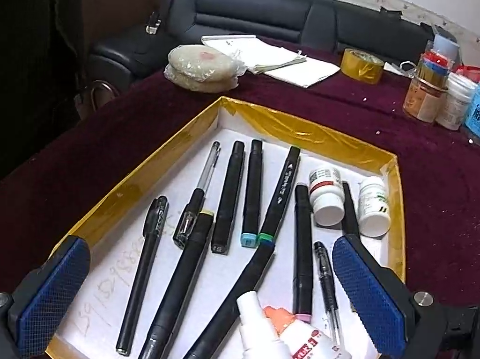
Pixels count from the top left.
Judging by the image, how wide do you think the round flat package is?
12.1 centimetres
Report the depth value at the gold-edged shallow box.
32.5 centimetres
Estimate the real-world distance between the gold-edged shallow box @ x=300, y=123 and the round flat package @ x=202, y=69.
17.5 centimetres
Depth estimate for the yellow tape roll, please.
57.1 centimetres
